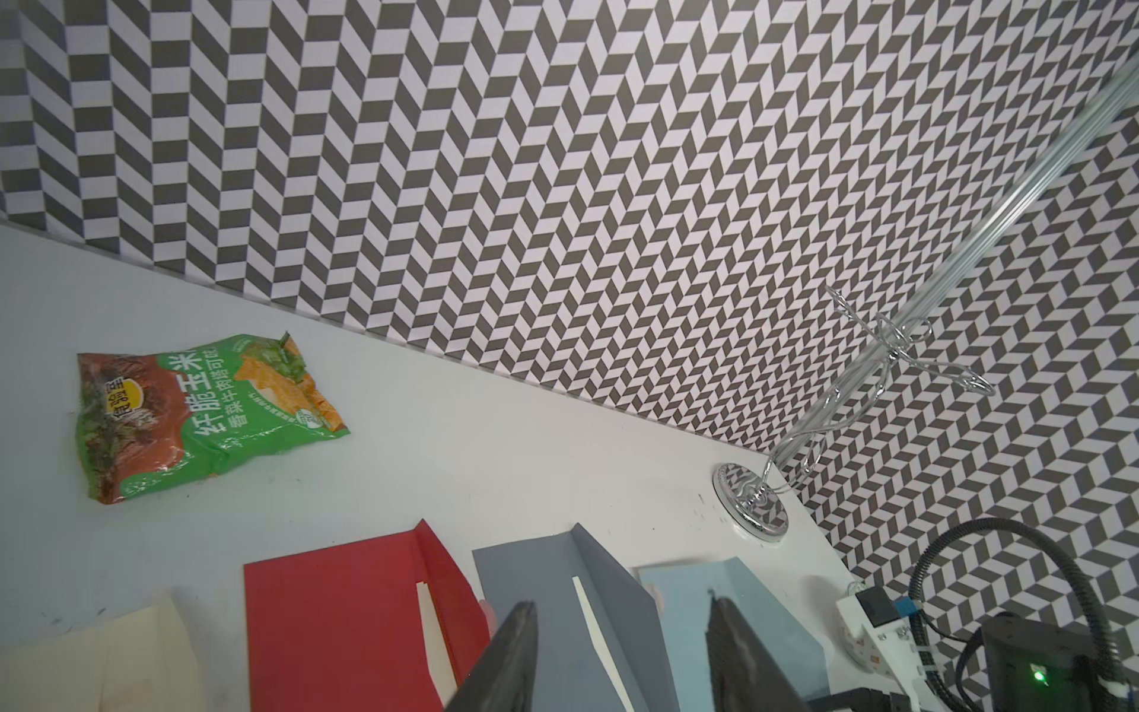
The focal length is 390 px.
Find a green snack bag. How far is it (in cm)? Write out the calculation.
Pixel: (180, 413)
Endpoints: (189, 350), (221, 472)
Size in pixels = √((221 - 189)² + (472 - 350)²) = 126 px
True size ≈ 9.2 cm
Distance = focal length · true size / size in pixels = 390 · 9.2 / 126 = 28.5 cm
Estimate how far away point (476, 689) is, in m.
0.063
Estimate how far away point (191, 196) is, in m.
0.401
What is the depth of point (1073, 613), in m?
0.532
